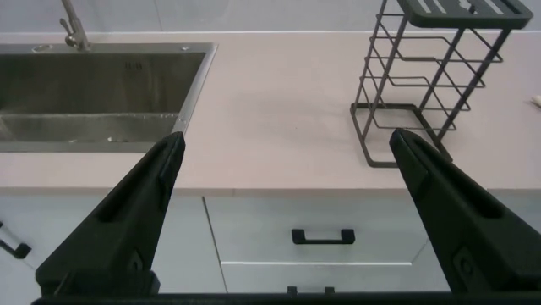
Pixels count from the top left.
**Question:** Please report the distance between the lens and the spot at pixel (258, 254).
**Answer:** 51.9 cm

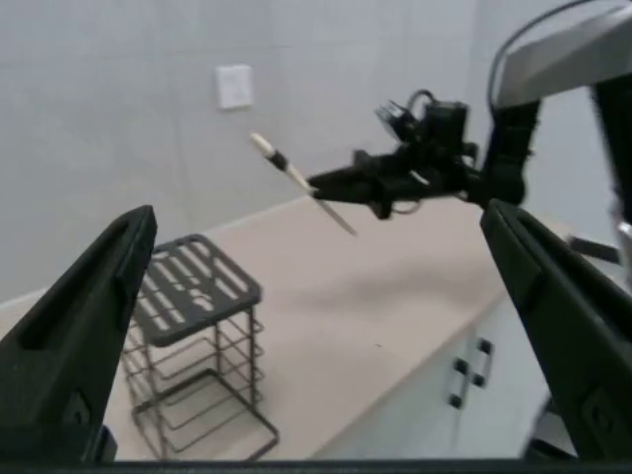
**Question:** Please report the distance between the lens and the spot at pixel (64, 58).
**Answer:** 71.6 cm

